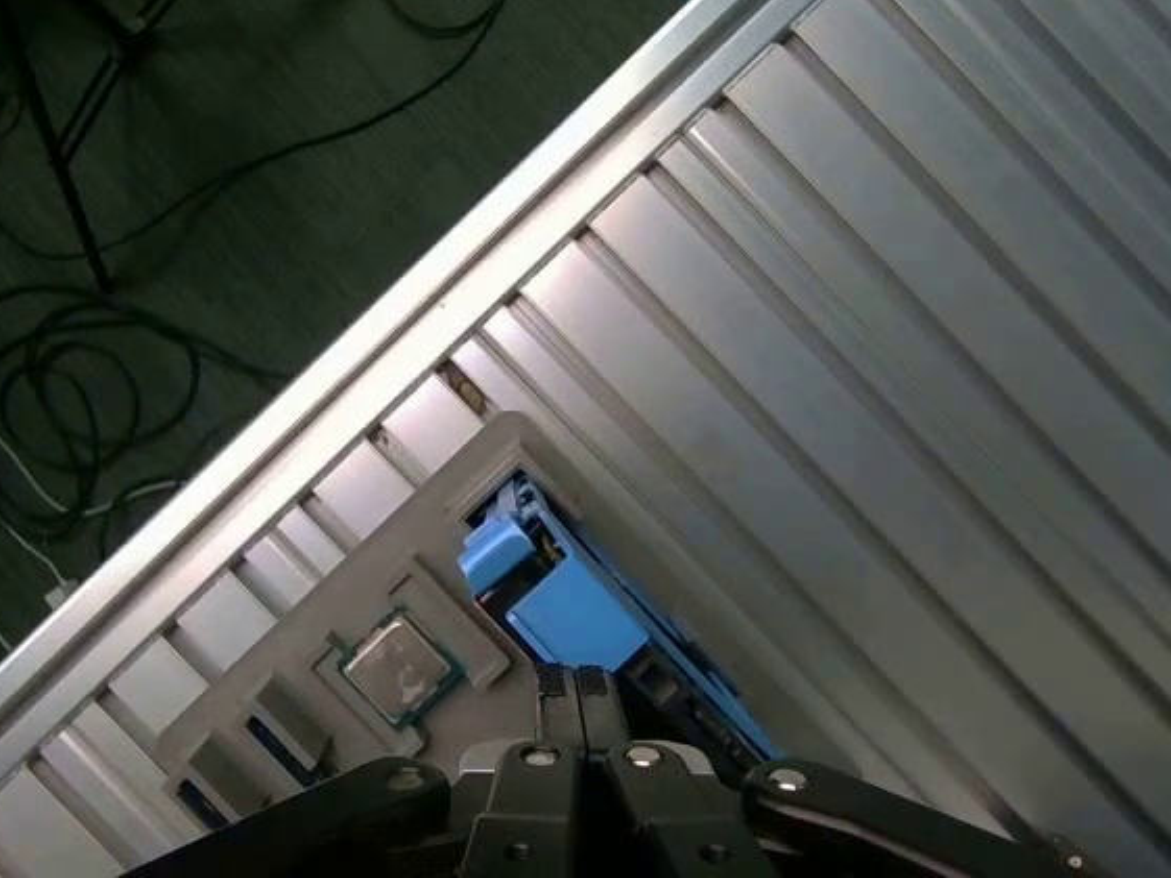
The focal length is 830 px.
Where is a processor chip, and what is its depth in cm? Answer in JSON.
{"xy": [397, 668], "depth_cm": 32.5}
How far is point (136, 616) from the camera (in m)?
0.34
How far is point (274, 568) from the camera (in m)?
0.34
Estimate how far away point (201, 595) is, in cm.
34.5
